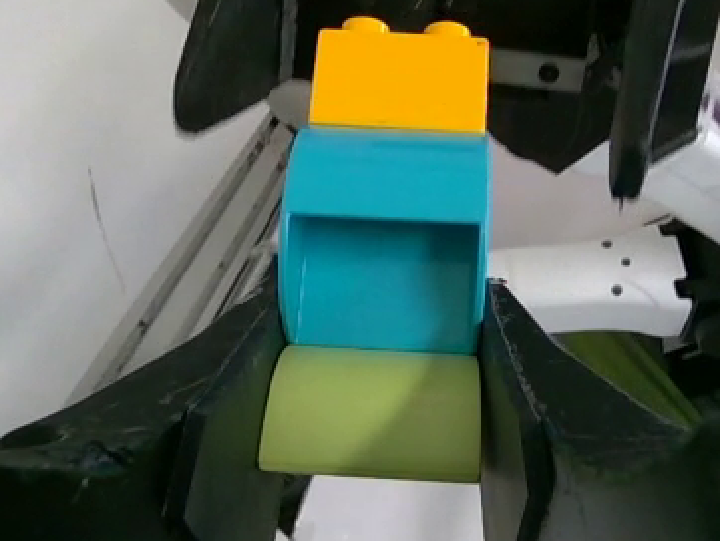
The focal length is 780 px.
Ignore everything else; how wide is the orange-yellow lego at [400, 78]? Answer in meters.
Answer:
0.031
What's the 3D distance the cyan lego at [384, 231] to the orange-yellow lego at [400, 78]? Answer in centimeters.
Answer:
2.9
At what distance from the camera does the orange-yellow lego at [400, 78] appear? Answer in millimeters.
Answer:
138
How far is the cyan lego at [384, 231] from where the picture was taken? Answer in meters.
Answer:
0.129
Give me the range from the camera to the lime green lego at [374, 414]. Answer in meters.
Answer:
0.117
